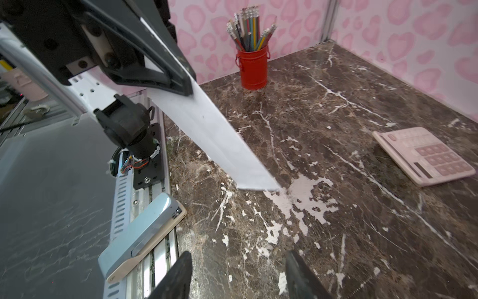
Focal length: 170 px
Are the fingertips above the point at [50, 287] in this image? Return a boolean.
true
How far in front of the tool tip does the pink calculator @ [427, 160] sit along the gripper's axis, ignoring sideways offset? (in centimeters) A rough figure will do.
approx. 21 centimeters
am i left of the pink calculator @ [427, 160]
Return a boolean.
true
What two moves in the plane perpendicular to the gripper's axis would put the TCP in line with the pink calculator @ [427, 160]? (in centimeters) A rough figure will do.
right 37 centimeters and down 7 centimeters
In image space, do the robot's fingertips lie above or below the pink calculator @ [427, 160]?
below
